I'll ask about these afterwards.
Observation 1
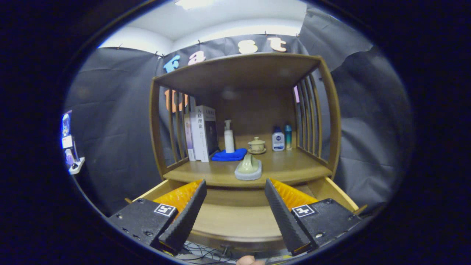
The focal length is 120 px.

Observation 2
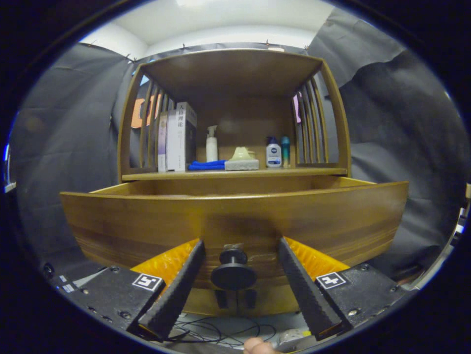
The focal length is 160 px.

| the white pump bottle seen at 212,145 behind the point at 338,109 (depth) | 29.6 cm |
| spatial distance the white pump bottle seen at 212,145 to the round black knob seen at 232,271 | 54.8 cm |
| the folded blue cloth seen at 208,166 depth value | 49.5 cm |
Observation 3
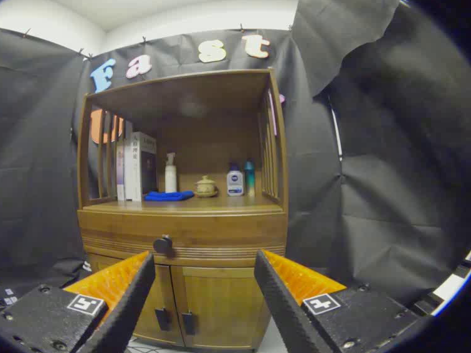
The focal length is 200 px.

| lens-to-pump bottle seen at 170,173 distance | 73.1 cm |
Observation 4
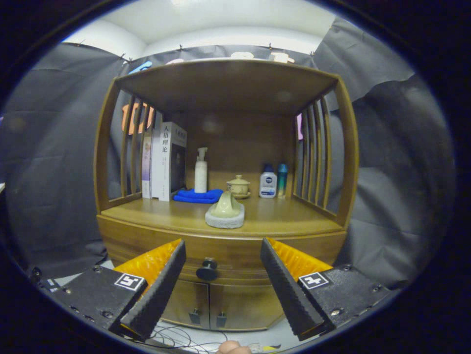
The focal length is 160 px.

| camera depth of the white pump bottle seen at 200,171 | 54.3 cm |
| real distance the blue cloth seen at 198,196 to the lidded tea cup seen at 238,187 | 13.5 cm |
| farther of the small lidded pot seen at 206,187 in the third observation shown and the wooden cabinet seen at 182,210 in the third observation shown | The small lidded pot |
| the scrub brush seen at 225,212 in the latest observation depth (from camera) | 27.5 cm |
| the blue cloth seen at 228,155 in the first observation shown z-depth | 48.7 cm |
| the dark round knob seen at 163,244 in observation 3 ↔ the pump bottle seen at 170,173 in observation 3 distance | 40.2 cm |
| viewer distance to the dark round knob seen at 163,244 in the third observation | 38.3 cm |
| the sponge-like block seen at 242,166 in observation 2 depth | 31.7 cm |
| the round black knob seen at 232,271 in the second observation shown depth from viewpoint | 9.8 cm |
